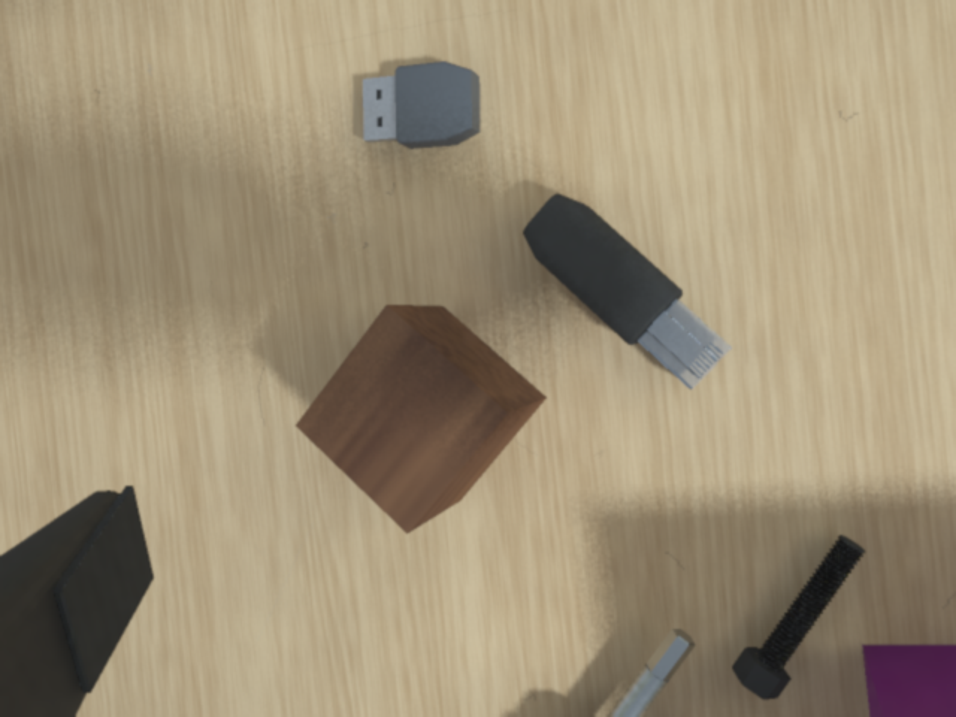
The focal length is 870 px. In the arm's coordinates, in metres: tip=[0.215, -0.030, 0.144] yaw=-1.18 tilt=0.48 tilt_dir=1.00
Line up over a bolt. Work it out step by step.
Bolt: pixel (796, 623)
Spot straight below the gripper: (677, 422)
Error right in the picture ~ 0.024 m
Error up in the picture ~ -0.040 m
Picture right, in the arm's axes = (cos(yaw), sin(yaw)) = (cos(-1.18), sin(-1.18)) = (0.381, -0.925)
Picture up, in the arm's axes = (-sin(yaw), cos(yaw)) = (0.925, 0.381)
Move = error right * picture right + error up * picture up = 0.024 * (0.381, -0.925) + (-0.040) * (0.925, 0.381) = (-0.028, -0.037) m
Target = tip + move = (0.215, -0.030) + (-0.028, -0.037) = (0.187, -0.067) m
Distance to move = sqrt((-0.028)**2 + (-0.037)**2) = 0.046 m
Lined up already (within 0.02 m)? 0.046 >= 0.02, so no
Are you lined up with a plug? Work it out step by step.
Plug: pixel (623, 287)
Spot straight below the gripper: (677, 422)
Error right in the picture ~ -0.009 m
Error up in the picture ~ 0.029 m
Picture right, in the arm's axes = (cos(yaw), sin(yaw)) = (cos(-1.18), sin(-1.18)) = (0.381, -0.925)
Picture up, in the arm's axes = (-sin(yaw), cos(yaw)) = (0.925, 0.381)
Move = error right * picture right + error up * picture up = -0.009 * (0.381, -0.925) + 0.029 * (0.925, 0.381) = (0.023, 0.019) m
Target = tip + move = (0.215, -0.030) + (0.023, 0.019) = (0.238, -0.011) m
Distance to move = sqrt(0.023**2 + 0.019**2) = 0.030 m
Lined up (within 0.02 m)? 0.030 >= 0.02, so no
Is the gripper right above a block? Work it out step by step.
Block: pixel (418, 411)
Spot straight below the gripper: (677, 422)
Error right in the picture ~ -0.047 m
Error up in the picture ~ 0.004 m
Picture right, in the arm's axes = (cos(yaw), sin(yaw)) = (cos(-1.18), sin(-1.18)) = (0.381, -0.925)
Picture up, in the arm's axes = (-sin(yaw), cos(yaw)) = (0.925, 0.381)
Move = error right * picture right + error up * picture up = -0.047 * (0.381, -0.925) + 0.004 * (0.925, 0.381) = (-0.014, 0.045) m
Target = tip + move = (0.215, -0.030) + (-0.014, 0.045) = (0.201, 0.015) m
Distance to move = sqrt((-0.014)**2 + 0.045**2) = 0.047 m
Lined up (within 0.02 m)? 0.047 >= 0.02, so no
